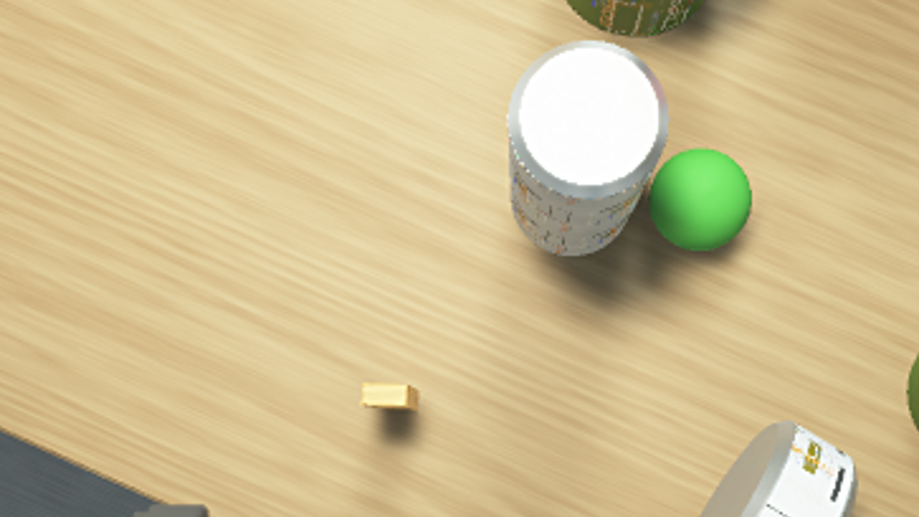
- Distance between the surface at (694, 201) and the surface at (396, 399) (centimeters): 14
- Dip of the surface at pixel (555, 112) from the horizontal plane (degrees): 0
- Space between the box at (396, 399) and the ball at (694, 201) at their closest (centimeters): 12
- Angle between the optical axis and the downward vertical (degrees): 9
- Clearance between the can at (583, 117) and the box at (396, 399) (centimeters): 8
